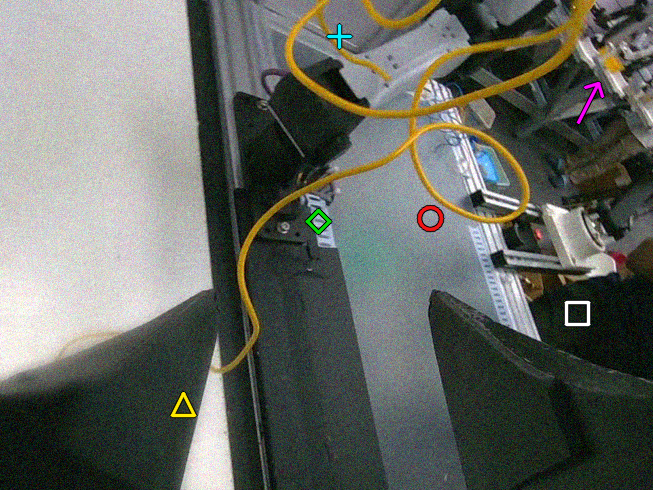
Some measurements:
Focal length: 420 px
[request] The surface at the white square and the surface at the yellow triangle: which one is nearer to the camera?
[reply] The surface at the yellow triangle is closest.
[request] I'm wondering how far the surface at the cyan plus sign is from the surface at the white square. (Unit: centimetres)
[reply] Roughly 75.7 cm in a straight line.
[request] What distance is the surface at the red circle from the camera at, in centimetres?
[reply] Maybe 69.0 cm.
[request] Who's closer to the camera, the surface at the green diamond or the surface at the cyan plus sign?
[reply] The nearer one is the surface at the green diamond.
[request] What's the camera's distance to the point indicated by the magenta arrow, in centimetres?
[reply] Estimated at 335.3 cm.
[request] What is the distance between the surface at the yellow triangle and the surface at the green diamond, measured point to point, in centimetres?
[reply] Approximately 41.2 cm.
